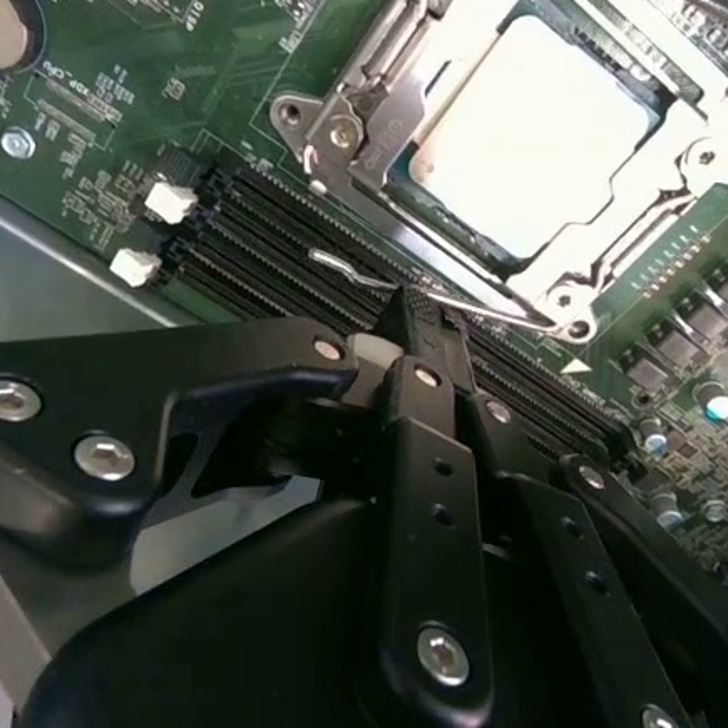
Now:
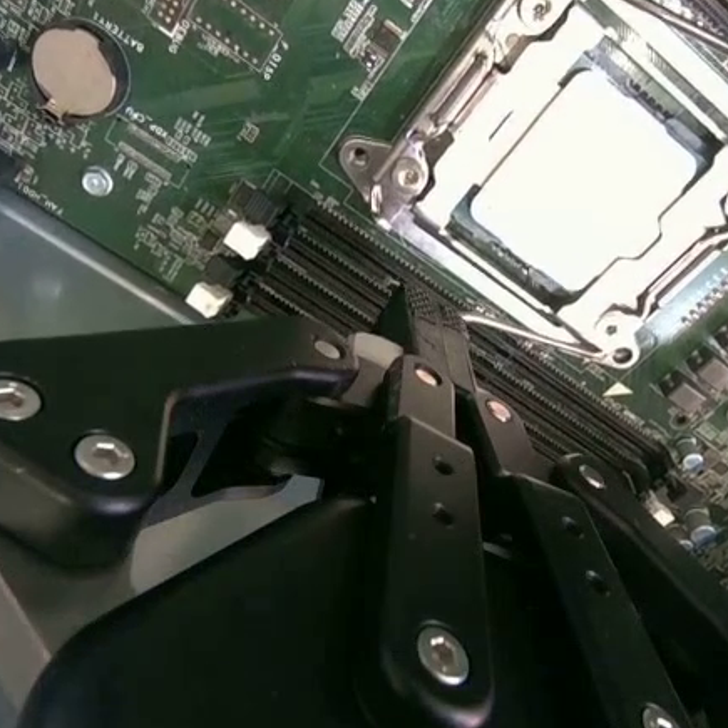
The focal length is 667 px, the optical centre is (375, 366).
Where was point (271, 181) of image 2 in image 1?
[201, 142]
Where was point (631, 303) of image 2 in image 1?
[585, 272]
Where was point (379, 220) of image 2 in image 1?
[313, 182]
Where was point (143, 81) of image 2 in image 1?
[59, 32]
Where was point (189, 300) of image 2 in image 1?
[114, 267]
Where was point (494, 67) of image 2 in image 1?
[428, 13]
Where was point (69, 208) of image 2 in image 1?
out of view
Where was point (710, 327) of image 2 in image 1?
[671, 298]
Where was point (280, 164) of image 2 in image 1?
[209, 124]
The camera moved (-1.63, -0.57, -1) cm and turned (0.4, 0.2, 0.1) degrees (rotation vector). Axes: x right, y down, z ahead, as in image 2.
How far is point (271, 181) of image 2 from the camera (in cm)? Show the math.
Same point in image 1: (201, 142)
Lens distortion: small
Without the rotation = (201, 142) rotated by (-0.4, -0.2, -0.1) degrees = (199, 147)
Shift in x = 199 − 271 = -72 px
Pixels from centre = 199 − 375 = -176 px
Depth = (focal length × move right − pixels from centre × move ahead) / shift = (667 × (-1.63) − (-176) × (-1)) / (-72) = (-1087.21 − 176) / (-72) = -1263.21 / (-72) = 17.5 cm
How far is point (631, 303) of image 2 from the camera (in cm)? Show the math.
Same point in image 1: (585, 272)
Lens distortion: small
Without the rotation = (585, 272) rotated by (-0.4, -0.2, -0.1) degrees = (582, 276)
Shift in x = 582 − 631 = -49 px
Pixels from centre = 582 − 375 = 207 px
Depth = (focal length × move right − pixels from centre × move ahead) / shift = (667 × (-1.63) − 207 × (-1)) / (-49) = (-1087.21 − (-207)) / (-49) = -880.21 / (-49) = 18.0 cm
